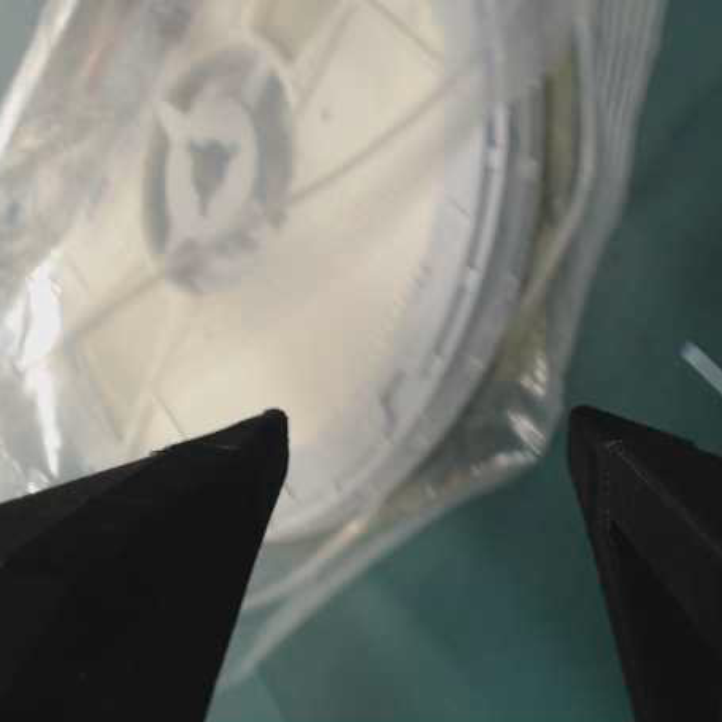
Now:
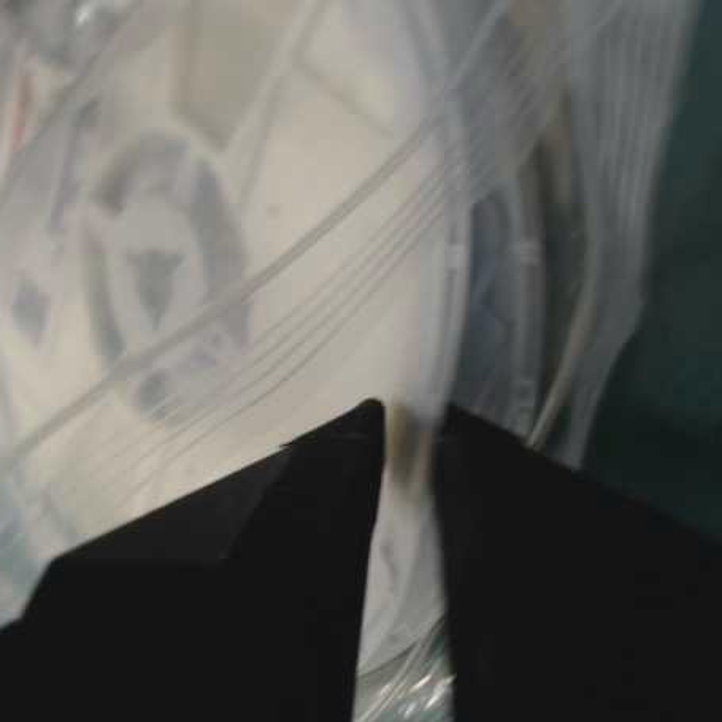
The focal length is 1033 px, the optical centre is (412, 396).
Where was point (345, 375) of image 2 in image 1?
[359, 265]
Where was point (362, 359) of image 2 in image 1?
[377, 253]
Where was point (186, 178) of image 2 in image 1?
[259, 88]
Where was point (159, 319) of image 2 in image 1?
[206, 204]
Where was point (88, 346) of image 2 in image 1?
[134, 222]
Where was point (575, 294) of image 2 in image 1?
[563, 213]
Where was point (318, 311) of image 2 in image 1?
[348, 210]
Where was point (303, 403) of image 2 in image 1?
[318, 286]
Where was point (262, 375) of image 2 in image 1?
[287, 259]
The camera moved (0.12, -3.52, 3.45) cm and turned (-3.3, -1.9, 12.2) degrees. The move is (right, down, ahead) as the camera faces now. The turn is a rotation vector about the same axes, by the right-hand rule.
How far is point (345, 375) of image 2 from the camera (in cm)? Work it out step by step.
Match in image 1: (359, 265)
Lens distortion: small
Corrected for the turn = (359, 265) rotated by (3.3, 1.9, -12.2) degrees = (360, 215)
Parallax in y = 215 - 375 = -160 px
Pixels from centre = 215 - 396 = -181 px
Depth = (focal length × move down - pixels from centre × move ahead) / parallax = (1033 × (-3.52) - (-181) × 3.45) / (-160) = (-3636.16 - (-624.45)) / (-160) = -3011.71 / (-160) = 18.8 cm
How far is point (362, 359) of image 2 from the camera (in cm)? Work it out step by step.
Match in image 1: (377, 253)
Lens distortion: small
Corrected for the turn = (377, 253) rotated by (3.3, 1.9, -12.2) degrees = (375, 200)
Parallax in y = 200 - 359 = -159 px
Pixels from centre = 200 - 396 = -196 px
Depth = (focal length × move down - pixels from centre × move ahead) / parallax = (1033 × (-3.52) - (-196) × 3.45) / (-159) = (-3636.16 - (-676.2)) / (-159) = -2959.96 / (-159) = 18.6 cm
